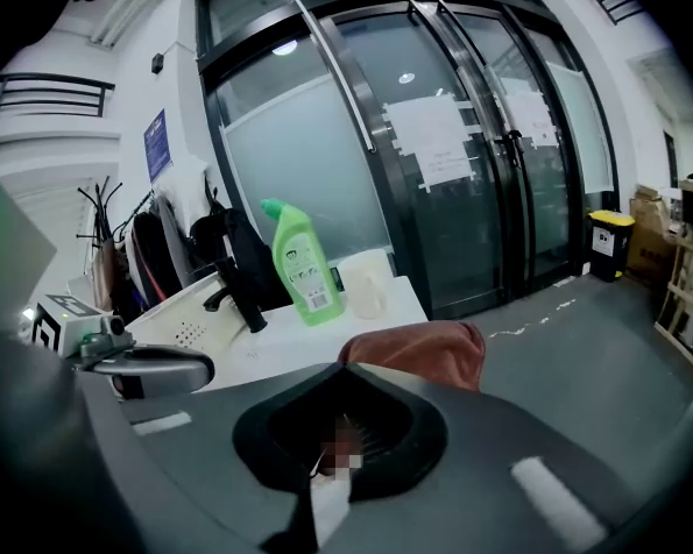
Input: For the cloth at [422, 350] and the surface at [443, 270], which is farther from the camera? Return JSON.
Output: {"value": "surface at [443, 270]"}
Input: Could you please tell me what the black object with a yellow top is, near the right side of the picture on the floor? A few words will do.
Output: A bin with a lid
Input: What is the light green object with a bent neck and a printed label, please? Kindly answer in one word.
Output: Bottle
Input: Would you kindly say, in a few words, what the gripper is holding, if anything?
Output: Nothing that I can clearly see
